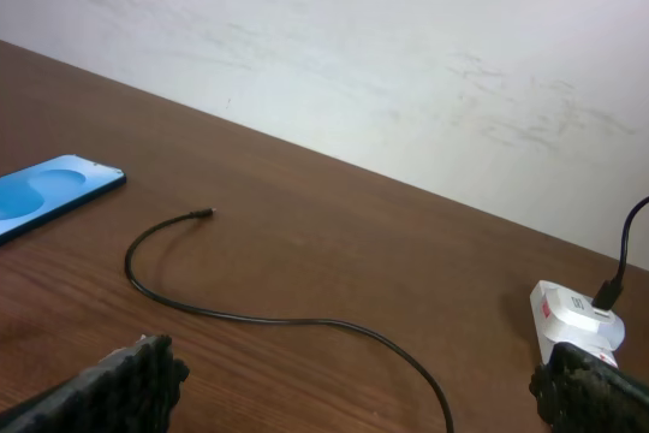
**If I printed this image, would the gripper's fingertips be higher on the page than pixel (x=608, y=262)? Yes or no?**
No.

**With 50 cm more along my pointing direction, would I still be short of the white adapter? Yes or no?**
No.

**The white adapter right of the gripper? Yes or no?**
Yes.

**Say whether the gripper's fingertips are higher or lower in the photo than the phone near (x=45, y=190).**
Lower.

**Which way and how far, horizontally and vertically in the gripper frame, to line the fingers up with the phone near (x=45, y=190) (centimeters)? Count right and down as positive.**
-30.4, 6.0

